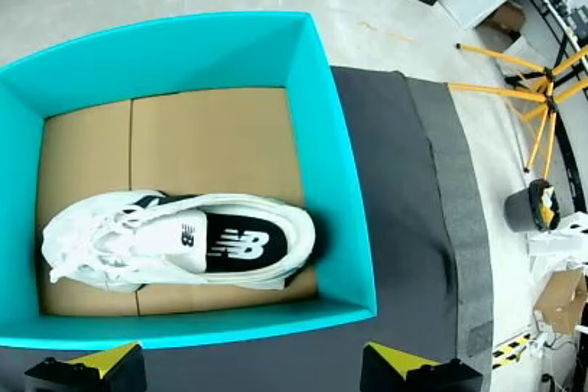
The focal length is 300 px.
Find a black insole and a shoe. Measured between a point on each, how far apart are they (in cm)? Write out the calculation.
Black insole: pixel (243, 243), depth ≈ 30.2 cm
Shoe: pixel (114, 242), depth ≈ 25.5 cm
Offset in the image plane ≈ 11.5 cm
Depth offset = 30.2 − 25.5 = 4.7 cm
Total distance = √(offset in the image plane² + depth offset²) = √(11.5² + 4.7²) = 12.4 cm
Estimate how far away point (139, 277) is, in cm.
25.1
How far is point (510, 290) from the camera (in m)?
1.210
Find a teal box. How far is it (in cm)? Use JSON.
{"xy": [250, 48], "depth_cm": 29.4}
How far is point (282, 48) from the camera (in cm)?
29.8
